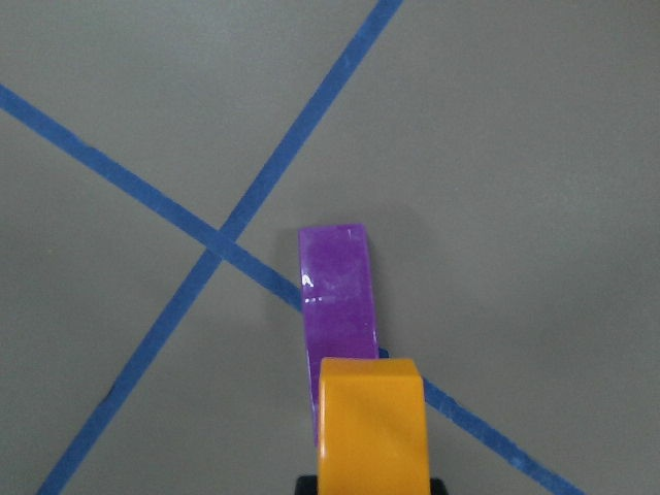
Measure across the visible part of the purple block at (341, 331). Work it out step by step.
Real size ~ 3.1 cm
Endpoints: (304, 336), (377, 328)
Apparent size = sqrt((377 - 304)**2 + (336 - 328)**2) = 73 px
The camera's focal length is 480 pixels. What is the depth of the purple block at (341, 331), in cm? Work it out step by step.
Depth = focal length * real size / apparent size = 480 * 3.1 / 73 = 20.4 cm
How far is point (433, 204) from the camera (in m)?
0.234
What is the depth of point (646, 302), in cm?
23.5
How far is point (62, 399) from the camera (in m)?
0.239
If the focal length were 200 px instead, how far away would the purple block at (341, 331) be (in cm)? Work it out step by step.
Depth = focal length * real size / apparent size = 200 * 3.1 / 73 = 8.5 cm
